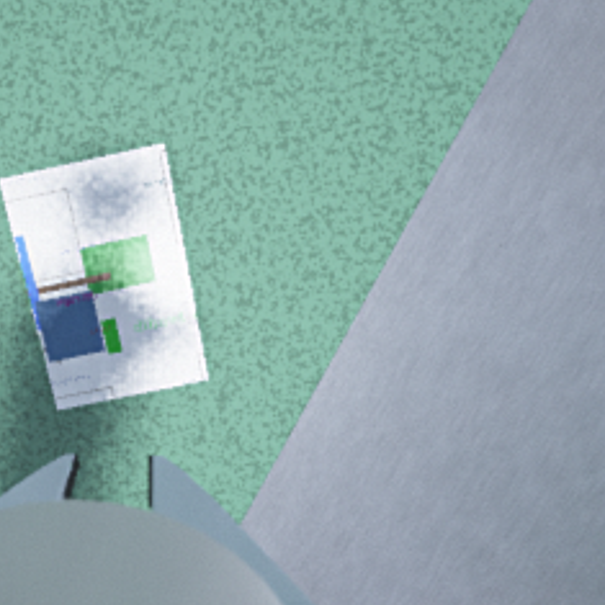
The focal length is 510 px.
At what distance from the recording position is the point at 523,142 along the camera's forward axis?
129.0 cm

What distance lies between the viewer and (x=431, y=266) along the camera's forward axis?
1.26m

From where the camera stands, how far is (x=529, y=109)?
4.218 ft

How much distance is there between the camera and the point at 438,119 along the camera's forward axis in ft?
1.66

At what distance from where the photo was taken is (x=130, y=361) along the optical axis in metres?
0.43

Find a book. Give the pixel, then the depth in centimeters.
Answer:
(106,276), 41.4 centimeters

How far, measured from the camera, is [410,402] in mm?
1276

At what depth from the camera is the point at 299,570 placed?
1234 mm

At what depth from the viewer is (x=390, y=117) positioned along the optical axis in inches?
19.41
